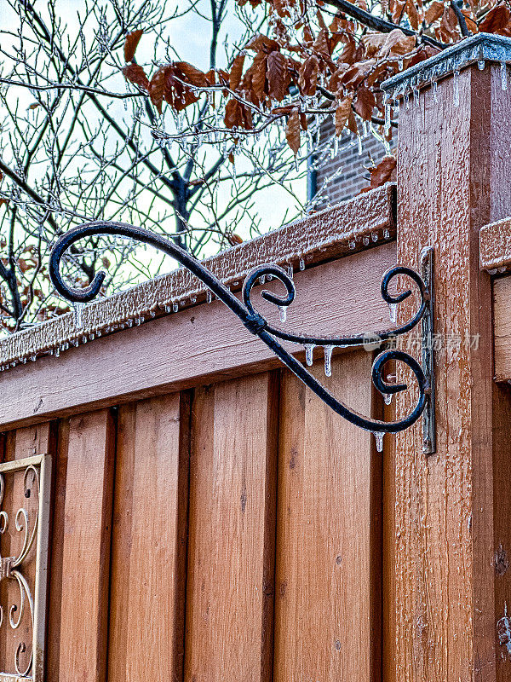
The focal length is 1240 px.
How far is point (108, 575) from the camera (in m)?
1.76
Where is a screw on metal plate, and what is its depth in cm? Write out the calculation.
Position in the image: (428, 352)
Edge pixels: (427, 246), (430, 453)
Size in pixels = √((430 - 427)² + (453 - 246)²) = 207 px
Physical size ≈ 20.7 cm
Distance = focal length × physical size / size in pixels = 1240 × 20.7 / 207 = 124.0 cm
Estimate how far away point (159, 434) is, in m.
1.69
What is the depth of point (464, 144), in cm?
124.8
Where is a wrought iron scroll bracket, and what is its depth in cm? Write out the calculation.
Position in the image: (288, 337)
Edge pixels: (60, 238), (431, 374)
Size in pixels = √((431 - 60)² + (374 - 238)²) = 395 px
Physical size ≈ 37.6 cm
Distance = focal length × physical size / size in pixels = 1240 × 37.6 / 395 = 118.0 cm
